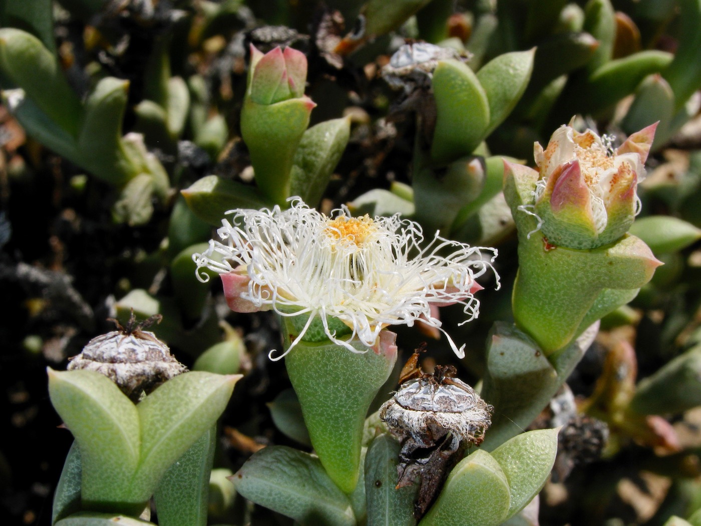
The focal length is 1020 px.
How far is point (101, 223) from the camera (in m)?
0.170
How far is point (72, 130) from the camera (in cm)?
15.9
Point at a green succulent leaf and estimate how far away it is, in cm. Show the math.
Pixel: (336, 399)
Edges: (329, 341), (343, 490)
Size in pixels = √((343 − 329)² + (490 − 341)²) = 150 px
Real size ≈ 1.7 cm
Depth = focal length × real size / size in pixels = 1020 × 1.7 / 150 = 11.6 cm
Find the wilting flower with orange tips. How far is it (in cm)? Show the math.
Pixel: (341, 271)
Edges: (194, 257), (479, 286)
Size in pixels = √((479 − 194)² + (286 − 257)²) = 286 px
Real size ≈ 3.3 cm
Depth = focal length × real size / size in pixels = 1020 × 3.3 / 286 = 11.8 cm
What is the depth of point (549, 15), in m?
0.163
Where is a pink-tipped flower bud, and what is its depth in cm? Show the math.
Pixel: (589, 187)
Edges: (552, 244), (652, 124)
Size in pixels = √((652 − 552)² + (244 − 124)²) = 156 px
Real size ≈ 1.8 cm
Depth = focal length × real size / size in pixels = 1020 × 1.8 / 156 = 11.8 cm
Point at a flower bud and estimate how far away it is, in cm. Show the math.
Pixel: (275, 117)
Edges: (271, 198), (278, 47)
Size in pixels = √((278 − 271)² + (198 − 47)²) = 151 px
Real size ≈ 1.9 cm
Depth = focal length × real size / size in pixels = 1020 × 1.9 / 151 = 12.8 cm
